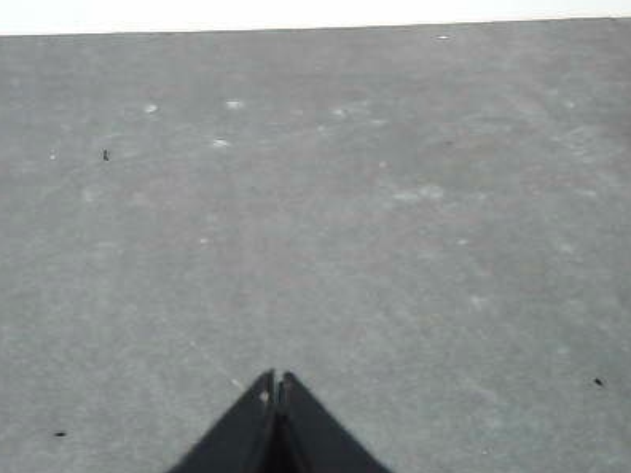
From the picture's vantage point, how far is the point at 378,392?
293 mm

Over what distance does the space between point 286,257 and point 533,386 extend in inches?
5.37

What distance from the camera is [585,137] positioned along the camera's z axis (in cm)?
51.8

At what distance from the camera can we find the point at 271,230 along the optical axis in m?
0.396

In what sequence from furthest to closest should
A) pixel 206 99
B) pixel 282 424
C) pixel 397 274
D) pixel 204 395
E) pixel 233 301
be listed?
pixel 206 99 > pixel 397 274 > pixel 233 301 > pixel 204 395 > pixel 282 424

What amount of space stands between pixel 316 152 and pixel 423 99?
130mm

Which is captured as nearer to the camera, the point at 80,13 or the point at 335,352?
the point at 335,352

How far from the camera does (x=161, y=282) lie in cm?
34.9

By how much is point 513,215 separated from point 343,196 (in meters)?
0.098

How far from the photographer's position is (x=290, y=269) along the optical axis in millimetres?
364

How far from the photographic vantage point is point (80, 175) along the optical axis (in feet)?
1.441

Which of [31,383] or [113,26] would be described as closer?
[31,383]

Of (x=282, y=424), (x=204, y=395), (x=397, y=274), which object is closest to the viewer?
(x=282, y=424)

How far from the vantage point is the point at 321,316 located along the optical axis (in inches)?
13.12

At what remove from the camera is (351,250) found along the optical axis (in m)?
0.383

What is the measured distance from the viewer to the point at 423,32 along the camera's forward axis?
0.717 metres

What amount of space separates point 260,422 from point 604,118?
50.8cm

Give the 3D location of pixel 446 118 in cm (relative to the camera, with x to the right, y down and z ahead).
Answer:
(9.6, -8.7, 54.0)

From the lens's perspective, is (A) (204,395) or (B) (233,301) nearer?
(A) (204,395)

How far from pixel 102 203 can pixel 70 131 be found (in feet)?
0.357

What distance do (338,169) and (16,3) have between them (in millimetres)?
388

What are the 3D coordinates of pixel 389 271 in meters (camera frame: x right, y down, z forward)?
(0.037, 0.018, 0.367)

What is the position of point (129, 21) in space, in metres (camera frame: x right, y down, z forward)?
(-0.177, -0.205, 0.688)
